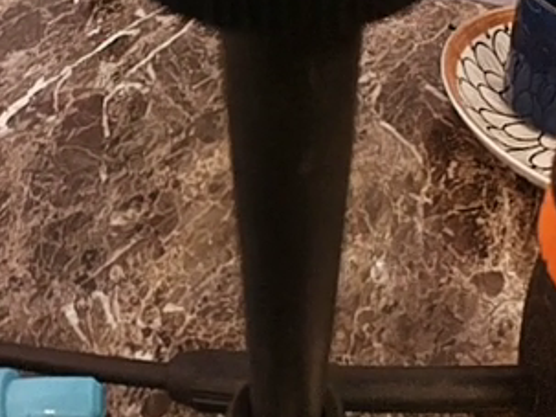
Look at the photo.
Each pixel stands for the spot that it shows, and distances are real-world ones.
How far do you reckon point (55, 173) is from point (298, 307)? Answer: roughly 0.319 metres
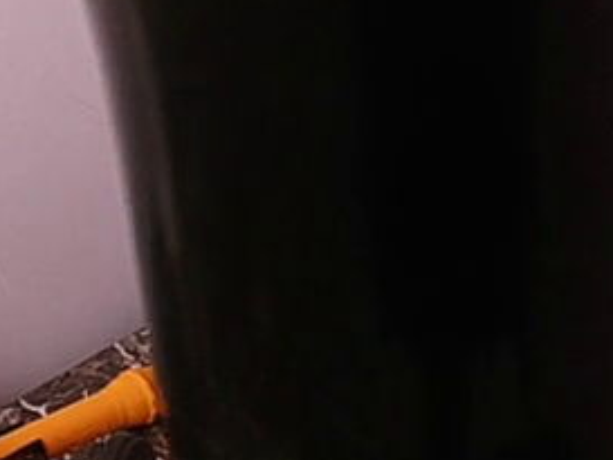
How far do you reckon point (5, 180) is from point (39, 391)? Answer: roughly 0.210 metres
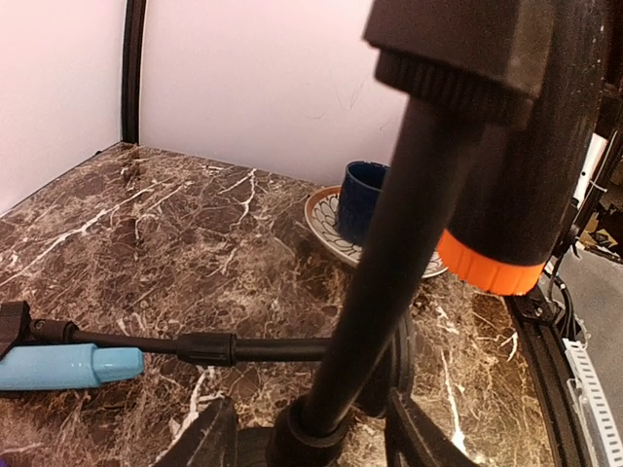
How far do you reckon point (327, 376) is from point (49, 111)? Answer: roughly 0.587 metres
